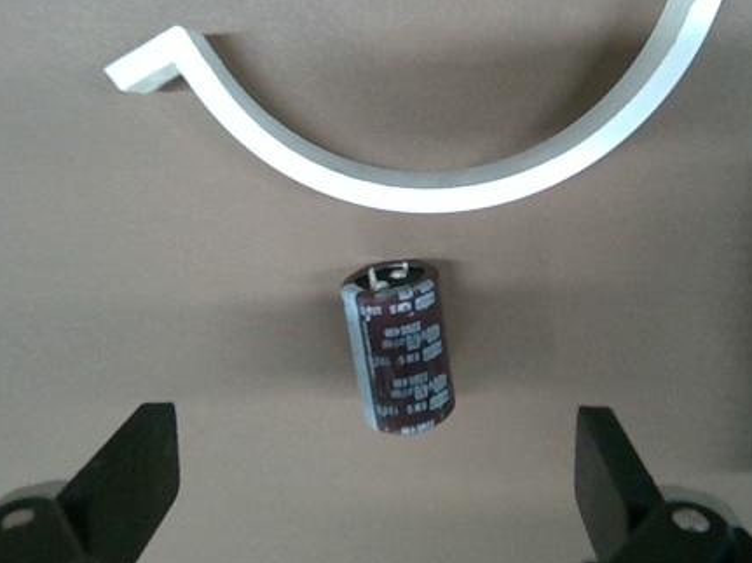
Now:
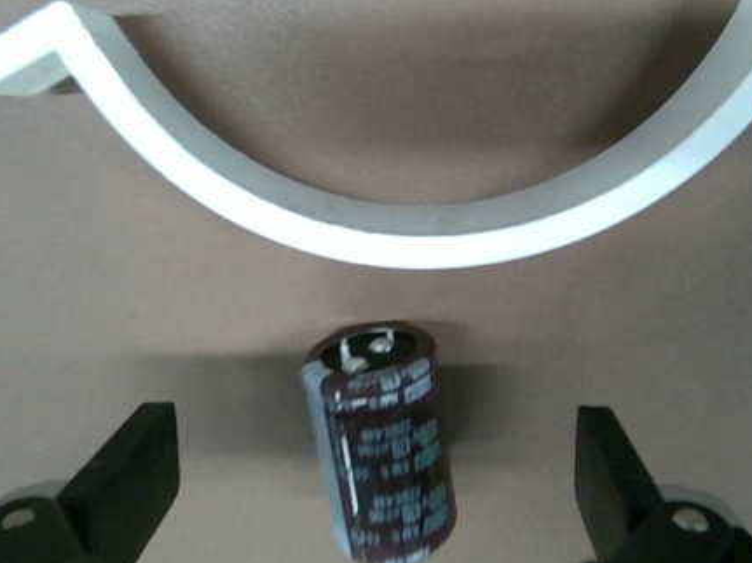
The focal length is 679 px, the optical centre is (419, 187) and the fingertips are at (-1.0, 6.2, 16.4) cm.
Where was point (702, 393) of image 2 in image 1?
[641, 315]
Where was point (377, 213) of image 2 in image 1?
[396, 175]
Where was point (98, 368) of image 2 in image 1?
[185, 302]
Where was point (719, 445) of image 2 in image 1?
[656, 355]
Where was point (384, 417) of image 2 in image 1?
[401, 319]
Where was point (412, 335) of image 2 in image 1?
[421, 267]
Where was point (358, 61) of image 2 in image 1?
[381, 66]
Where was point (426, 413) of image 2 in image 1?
[431, 320]
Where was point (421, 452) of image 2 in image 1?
[428, 347]
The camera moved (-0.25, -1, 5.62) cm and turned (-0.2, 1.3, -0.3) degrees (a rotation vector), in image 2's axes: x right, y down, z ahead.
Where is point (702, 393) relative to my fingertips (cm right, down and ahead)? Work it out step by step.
Match in image 1: (641, 315)
Lens distortion: small
Corrected for the turn = (641, 315) rotated by (0.2, -1.3, 0.3) degrees = (623, 313)
Parallax in y = 313 - 393 = -80 px
Pixels from centre = 313 - 187 = 126 px
Depth = (focal length * move down - pixels from centre * move ahead) / parallax = (679 * (-1) - 126 * 5.62) / (-80) = (-679 - 708.12) / (-80) = -1387.12 / (-80) = 17.3 cm
Right of the camera = (x - centre x) * depth / focal length = (702 - 419) * 17.3 / 679 = 7.2 cm
Down from the camera = (y - centre y) * depth / focal length = (393 - 187) * 17.3 / 679 = 5.2 cm
Offset = (right, down, depth) - fingertips = (7.2, 5.2, 17.3) - (-1.0, 6.2, 16.4) = (8.2, -1.0, 0.9) cm
Between the fingers? no
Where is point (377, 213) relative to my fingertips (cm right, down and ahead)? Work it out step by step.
Match in image 1: (396, 175)
Lens distortion: small
Corrected for the turn = (396, 175) rotated by (0.2, -1.3, 0.3) degrees = (381, 172)
Parallax in y = 172 - 213 = -41 px
Pixels from centre = 172 - 187 = -15 px
Depth = (focal length * move down - pixels from centre * move ahead) / parallax = (679 * (-1) - (-15) * 5.62) / (-41) = (-679 - (-84.3)) / (-41) = -594.7 / (-41) = 14.5 cm
Right of the camera = (x - centre x) * depth / focal length = (377 - 419) * 14.5 / 679 = -0.9 cm
Down from the camera = (y - centre y) * depth / focal length = (213 - 187) * 14.5 / 679 = 0.6 cm
Offset = (right, down, depth) - fingertips = (-0.9, 0.6, 14.5) - (-1.0, 6.2, 16.4) = (0.1, -5.6, -1.9) cm
Between the fingers? no
